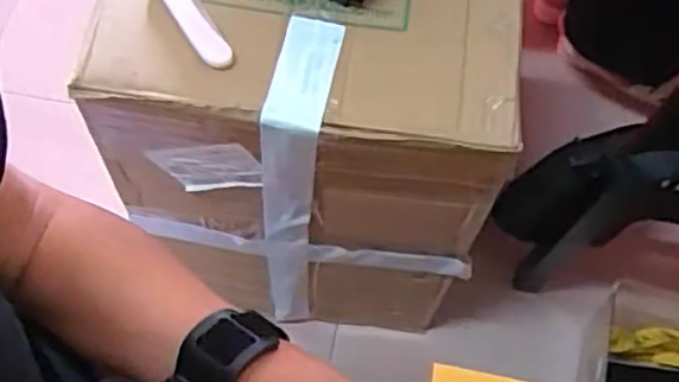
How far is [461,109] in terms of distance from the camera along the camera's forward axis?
0.56 meters

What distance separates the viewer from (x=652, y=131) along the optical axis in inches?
24.45

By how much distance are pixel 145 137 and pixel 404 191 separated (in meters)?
0.22

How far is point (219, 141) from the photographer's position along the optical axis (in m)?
0.60

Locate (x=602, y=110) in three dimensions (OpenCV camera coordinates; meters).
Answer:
(0.377, -0.115, 1.111)

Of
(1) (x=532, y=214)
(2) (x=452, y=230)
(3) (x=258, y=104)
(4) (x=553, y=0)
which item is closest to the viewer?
(3) (x=258, y=104)

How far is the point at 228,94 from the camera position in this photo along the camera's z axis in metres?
0.55

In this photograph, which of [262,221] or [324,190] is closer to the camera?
[324,190]

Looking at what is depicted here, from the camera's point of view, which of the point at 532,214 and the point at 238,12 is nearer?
the point at 238,12

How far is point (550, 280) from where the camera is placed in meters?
1.01

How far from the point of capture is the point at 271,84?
0.56 m

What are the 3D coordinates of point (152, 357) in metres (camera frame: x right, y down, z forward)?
(-0.090, 0.080, 0.359)

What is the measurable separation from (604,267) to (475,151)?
1.638ft

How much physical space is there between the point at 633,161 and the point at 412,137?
22.4 centimetres

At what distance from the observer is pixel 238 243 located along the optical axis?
0.76m

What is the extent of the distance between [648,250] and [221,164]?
0.66m

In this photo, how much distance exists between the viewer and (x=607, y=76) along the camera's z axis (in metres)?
1.12

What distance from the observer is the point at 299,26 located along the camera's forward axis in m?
0.59

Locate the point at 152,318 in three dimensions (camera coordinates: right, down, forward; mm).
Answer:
(-90, 61, 361)

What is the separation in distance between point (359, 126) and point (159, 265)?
0.22 metres

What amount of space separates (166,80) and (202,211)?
0.634 feet

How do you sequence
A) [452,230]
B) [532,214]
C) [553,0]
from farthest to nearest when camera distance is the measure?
[553,0] > [532,214] > [452,230]
